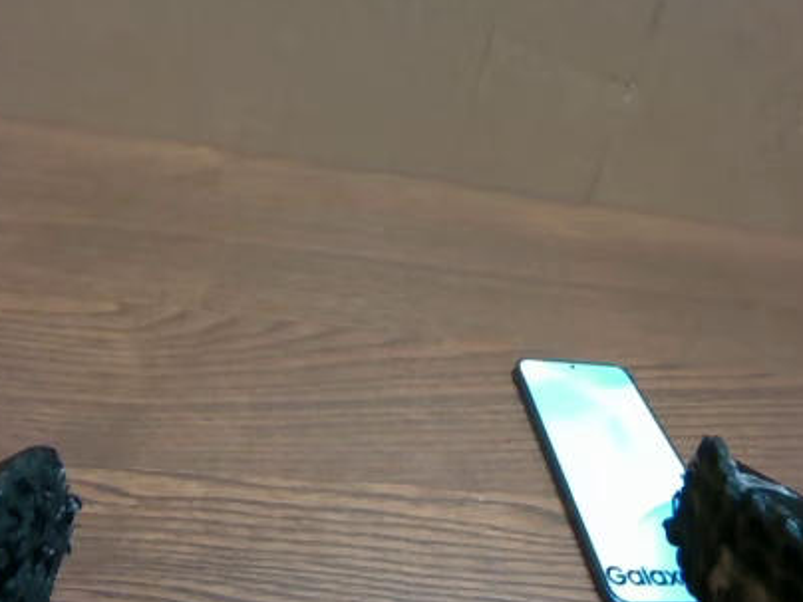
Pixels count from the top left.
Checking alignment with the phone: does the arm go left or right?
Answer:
right
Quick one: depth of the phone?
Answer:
approximately 33.5 cm
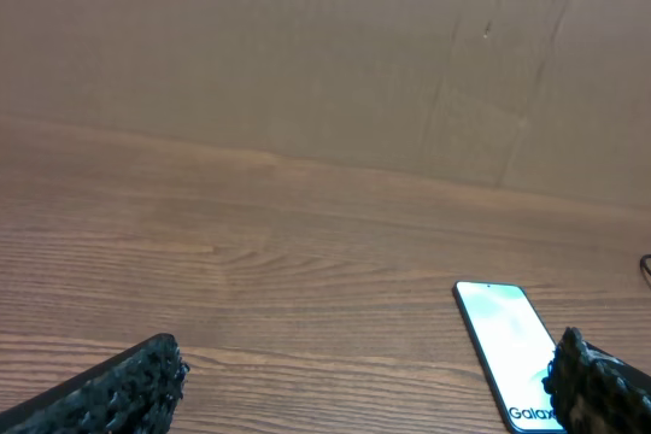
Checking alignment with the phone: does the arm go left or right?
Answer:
right
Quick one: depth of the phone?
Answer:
approximately 33.8 cm
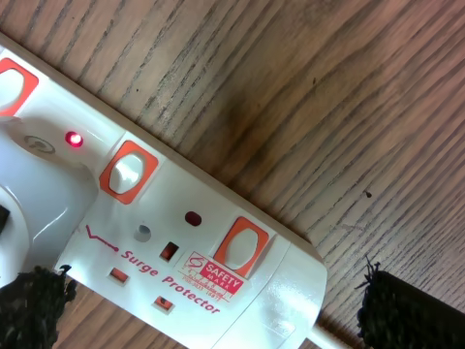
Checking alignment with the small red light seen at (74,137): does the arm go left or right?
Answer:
left
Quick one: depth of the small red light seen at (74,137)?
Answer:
approximately 11.9 cm
